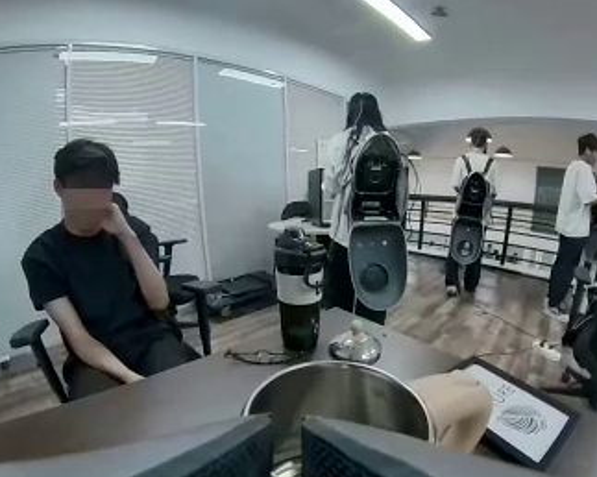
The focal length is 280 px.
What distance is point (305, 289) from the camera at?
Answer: About 44 centimetres from the camera.
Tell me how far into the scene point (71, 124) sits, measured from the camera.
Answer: Close to 177 centimetres.
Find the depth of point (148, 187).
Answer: Point (148, 187) sits about 225 centimetres away.
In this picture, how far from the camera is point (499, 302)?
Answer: It's about 247 centimetres away.
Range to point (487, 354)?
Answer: Estimated at 164 centimetres.
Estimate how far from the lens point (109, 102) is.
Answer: 195 centimetres or so.
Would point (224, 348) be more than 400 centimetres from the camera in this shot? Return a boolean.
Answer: false
